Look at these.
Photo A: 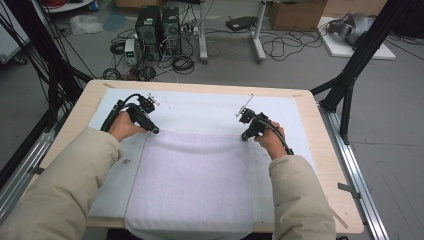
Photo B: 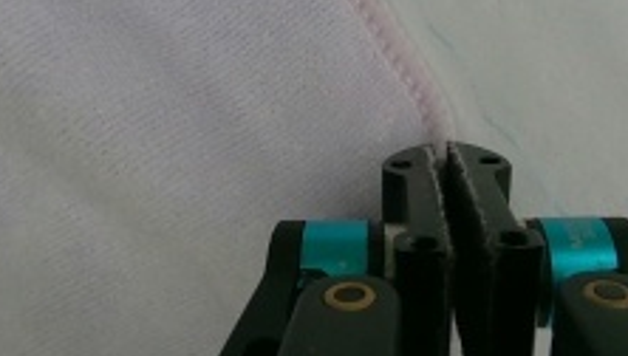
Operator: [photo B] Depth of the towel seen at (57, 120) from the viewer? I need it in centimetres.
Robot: 11.6
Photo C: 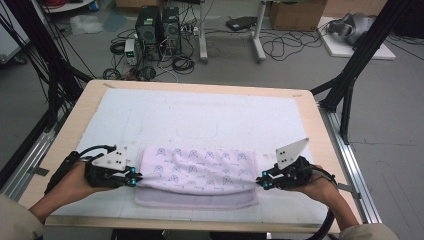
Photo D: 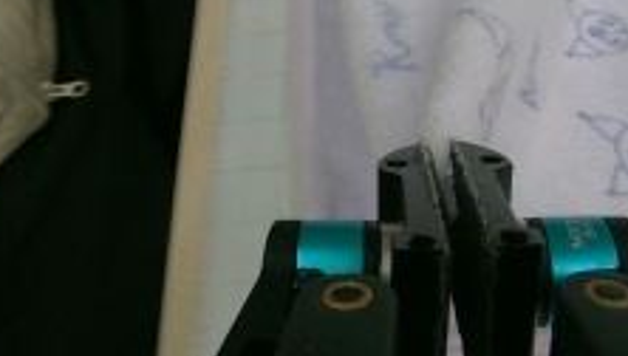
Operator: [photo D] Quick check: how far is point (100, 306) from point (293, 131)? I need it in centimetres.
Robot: 15.7
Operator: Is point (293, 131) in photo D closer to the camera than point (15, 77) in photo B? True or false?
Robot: False.
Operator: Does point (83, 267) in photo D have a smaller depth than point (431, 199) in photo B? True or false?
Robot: False.
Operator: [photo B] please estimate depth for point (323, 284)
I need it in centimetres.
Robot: 7.4
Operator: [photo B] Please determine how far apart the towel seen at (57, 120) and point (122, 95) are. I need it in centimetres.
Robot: 1.3
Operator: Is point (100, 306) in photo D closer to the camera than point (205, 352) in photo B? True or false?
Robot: False.
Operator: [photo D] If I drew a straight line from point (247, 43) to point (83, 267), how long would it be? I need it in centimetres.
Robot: 15.7
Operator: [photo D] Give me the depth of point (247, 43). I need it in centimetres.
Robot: 24.1
